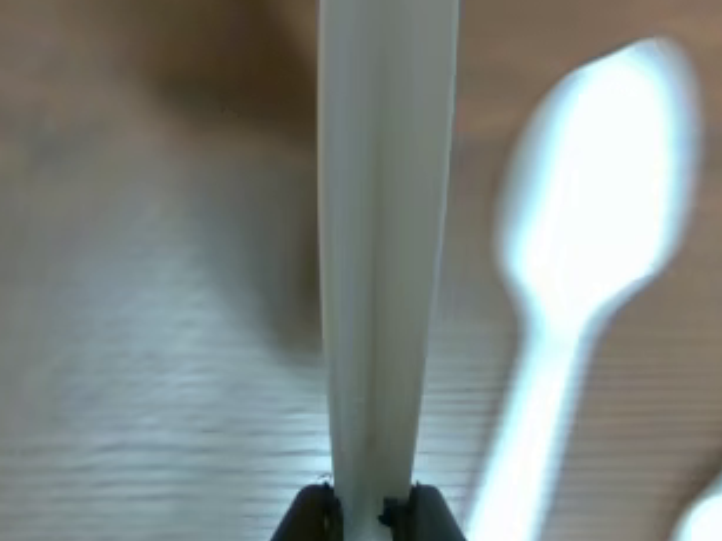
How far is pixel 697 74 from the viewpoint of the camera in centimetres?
19.3

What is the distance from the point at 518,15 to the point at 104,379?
0.448 feet

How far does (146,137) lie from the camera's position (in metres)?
0.179

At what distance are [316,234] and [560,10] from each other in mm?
81

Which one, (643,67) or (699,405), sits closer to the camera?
(643,67)

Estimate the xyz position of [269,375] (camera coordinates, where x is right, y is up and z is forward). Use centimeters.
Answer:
(-2.4, -2.7, 19.9)

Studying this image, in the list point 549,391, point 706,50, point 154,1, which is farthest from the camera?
point 549,391

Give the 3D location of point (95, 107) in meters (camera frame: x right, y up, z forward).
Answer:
(-0.061, 0.038, 0.175)

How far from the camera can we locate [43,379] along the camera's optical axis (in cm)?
19.1

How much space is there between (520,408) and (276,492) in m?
0.071

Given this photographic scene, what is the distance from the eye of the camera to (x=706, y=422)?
0.222 m

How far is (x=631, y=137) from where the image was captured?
19.5cm

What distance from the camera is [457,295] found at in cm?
20.0

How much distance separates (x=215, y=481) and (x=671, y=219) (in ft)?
0.460

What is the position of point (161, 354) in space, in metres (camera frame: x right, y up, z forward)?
(-0.051, -0.021, 0.194)

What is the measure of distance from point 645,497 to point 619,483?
10 mm

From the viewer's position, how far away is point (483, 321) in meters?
0.204

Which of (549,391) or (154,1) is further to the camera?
(549,391)

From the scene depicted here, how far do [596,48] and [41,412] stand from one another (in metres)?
0.166

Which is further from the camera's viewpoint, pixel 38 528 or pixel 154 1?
pixel 38 528

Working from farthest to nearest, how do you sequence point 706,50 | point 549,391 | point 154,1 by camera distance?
1. point 549,391
2. point 706,50
3. point 154,1

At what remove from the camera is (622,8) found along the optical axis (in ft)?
0.609

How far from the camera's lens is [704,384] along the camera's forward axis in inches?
8.60
